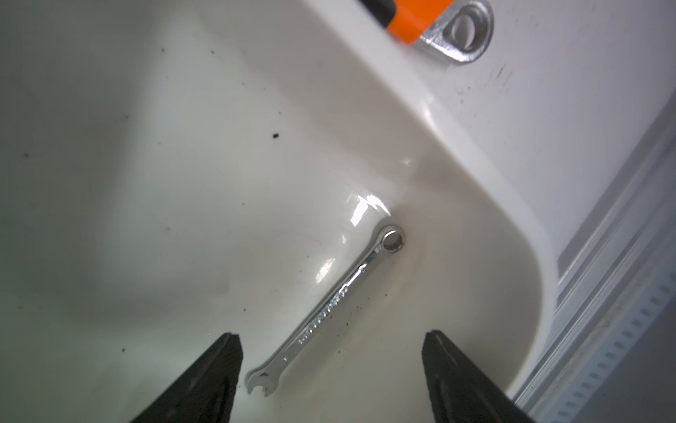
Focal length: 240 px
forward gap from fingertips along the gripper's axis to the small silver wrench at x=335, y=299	3 centimetres.
